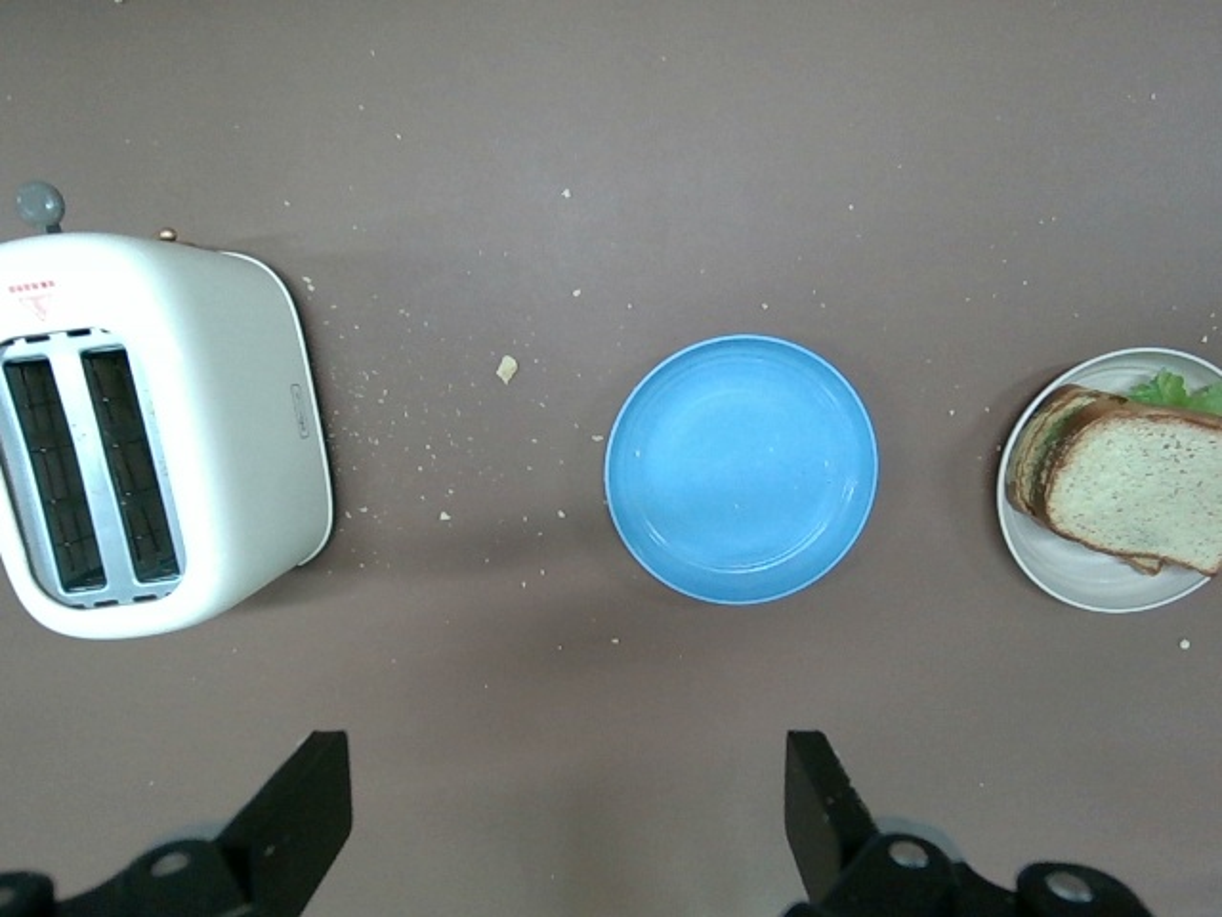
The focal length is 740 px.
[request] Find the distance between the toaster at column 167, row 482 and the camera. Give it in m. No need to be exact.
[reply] 0.40m.
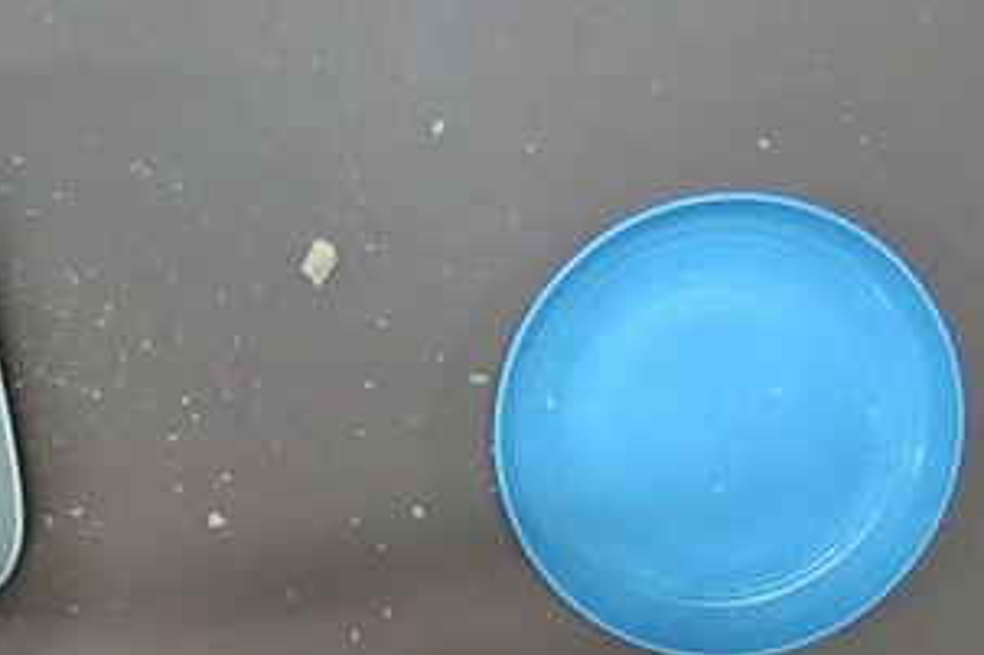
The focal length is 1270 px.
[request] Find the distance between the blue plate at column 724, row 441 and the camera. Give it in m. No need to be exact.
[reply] 0.55m.
